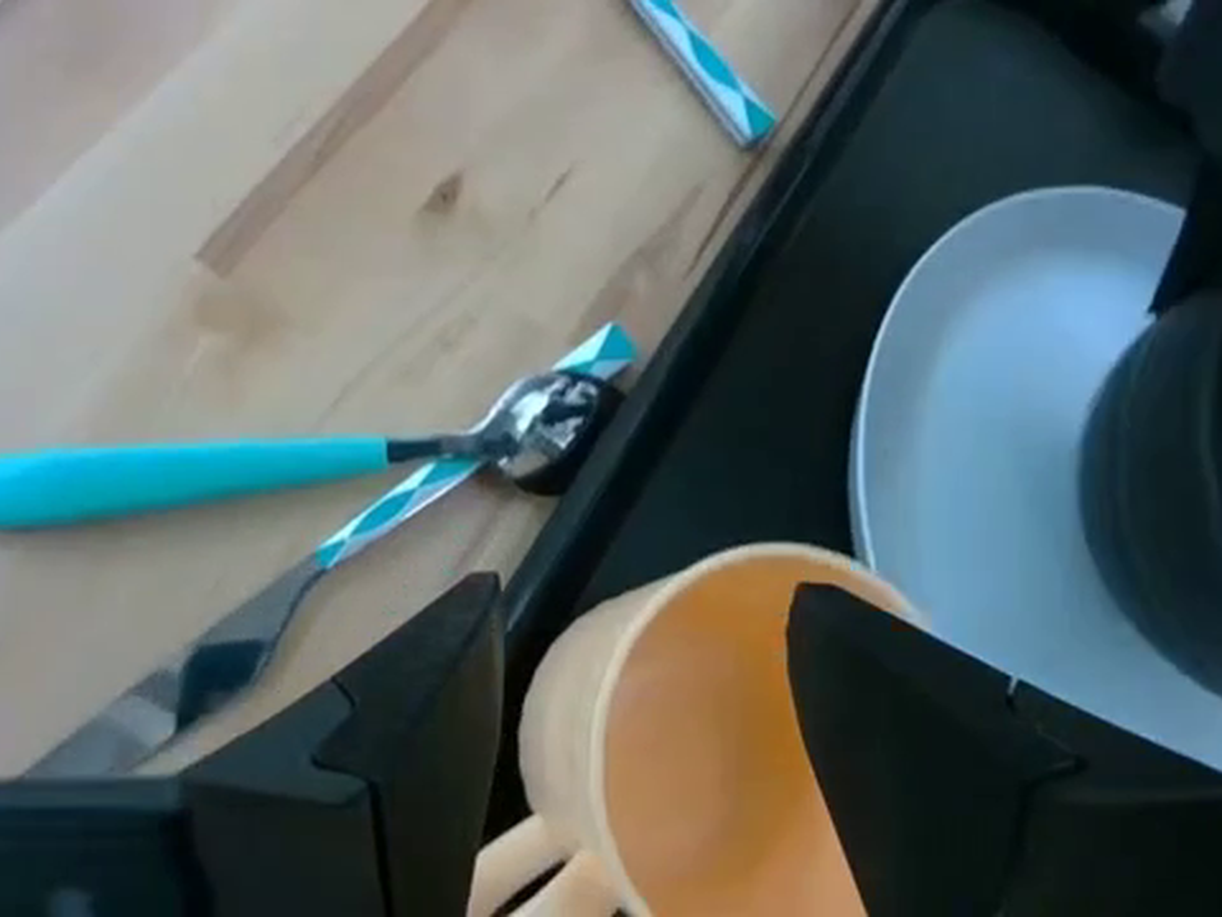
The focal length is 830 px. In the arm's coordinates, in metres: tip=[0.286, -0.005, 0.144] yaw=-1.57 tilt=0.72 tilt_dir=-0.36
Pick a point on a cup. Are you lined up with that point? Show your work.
Cup: at (681, 818)
Spot straight below the gripper: (462, 680)
Gap right in the picture ≈ 0.062 m
Gap up in the picture ≈ -0.038 m
Picture right, in the arm's axes = (cos(yaw), sin(yaw)) = (cos(-1.57), sin(-1.57)) = (0.001, -1.000)
Picture up, in the arm's axes = (-sin(yaw), cos(yaw)) = (1.000, 0.001)
Move = gap right × picture right + gap up × picture up = 0.062 × (0.001, -1.000) + (-0.038) × (1.000, 0.001) = (-0.038, -0.062) m
New position = tip + move = (0.286, -0.005) + (-0.038, -0.062) = (0.248, -0.067) m
Length of the move = √((-0.038)² + (-0.062)²) = 0.073 m
Lined up (within 0.02 m)? 0.073 ≥ 0.02, so no
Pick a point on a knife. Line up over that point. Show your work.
Knife: at (189, 689)
Spot straight below the gripper: (462, 680)
Gap right in the picture ≈ -0.074 m
Gap up in the picture ≈ -0.003 m
Picture right, in the arm's axes = (cos(yaw), sin(yaw)) = (cos(-1.57), sin(-1.57)) = (0.001, -1.000)
Picture up, in the arm's axes = (-sin(yaw), cos(yaw)) = (1.000, 0.001)
Move = gap right × picture right + gap up × picture up = -0.074 × (0.001, -1.000) + (-0.003) × (1.000, 0.001) = (-0.003, 0.074) m
New position = tip + move = (0.286, -0.005) + (-0.003, 0.074) = (0.283, 0.069) m
Length of the move = √((-0.003)² + 0.074²) = 0.074 m
Lined up already (within 0.02 m)? 0.074 ≥ 0.02, so no
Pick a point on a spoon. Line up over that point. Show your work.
Spoon: at (42, 487)
Spot straight below the gripper: (462, 680)
Gap right in the picture ≈ -0.115 m
Gap up in the picture ≈ 0.047 m
Picture right, in the arm's axes = (cos(yaw), sin(yaw)) = (cos(-1.57), sin(-1.57)) = (0.001, -1.000)
Picture up, in the arm's axes = (-sin(yaw), cos(yaw)) = (1.000, 0.001)
Move = gap right × picture right + gap up × picture up = -0.115 × (0.001, -1.000) + 0.047 × (1.000, 0.001) = (0.047, 0.115) m
New position = tip + move = (0.286, -0.005) + (0.047, 0.115) = (0.333, 0.110) m
Length of the move = √(0.047² + 0.115²) = 0.124 m
Lined up already (within 0.02 m)? 0.124 ≥ 0.02, so no
